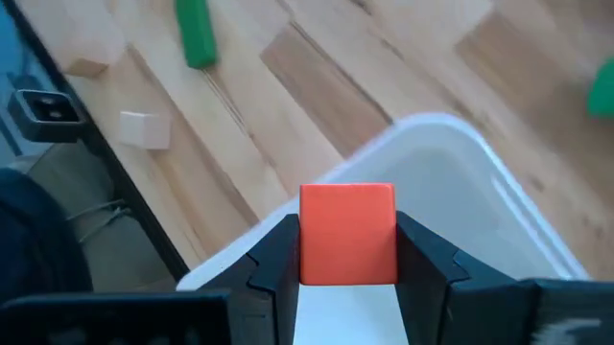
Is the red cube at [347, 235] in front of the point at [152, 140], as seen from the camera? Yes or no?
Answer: yes
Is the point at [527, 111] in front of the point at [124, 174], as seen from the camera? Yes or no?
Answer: yes
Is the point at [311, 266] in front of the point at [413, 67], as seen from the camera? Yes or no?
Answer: yes
